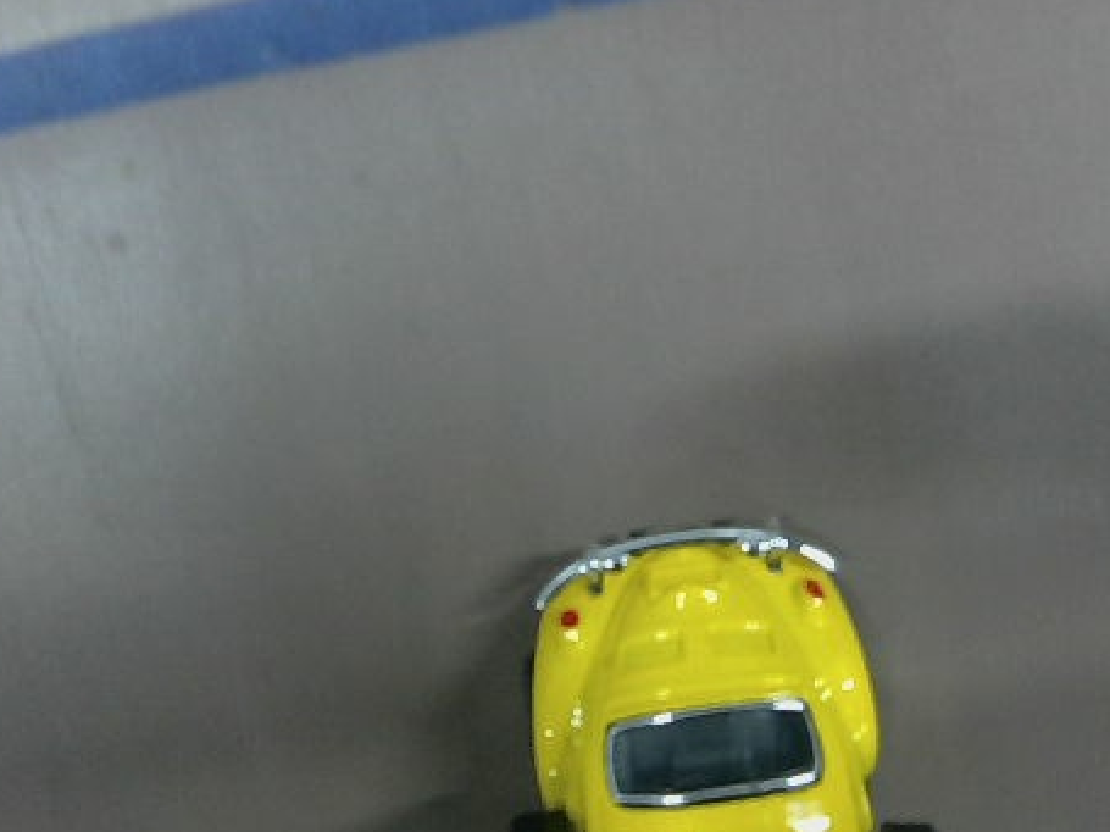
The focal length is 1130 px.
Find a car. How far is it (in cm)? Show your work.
Location: (706, 696)
Edge pixels: (562, 813), (868, 790)
Apparent size = sqrt((868 - 562)^2 + (813 - 790)^2) = 307 px
Actual size: about 3.8 cm
Depth = focal length * actual size / apparent size = 1130 * 3.8 / 307 = 14.0 cm
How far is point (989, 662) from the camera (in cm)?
16.9
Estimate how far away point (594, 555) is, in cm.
16.2
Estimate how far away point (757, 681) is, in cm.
13.9
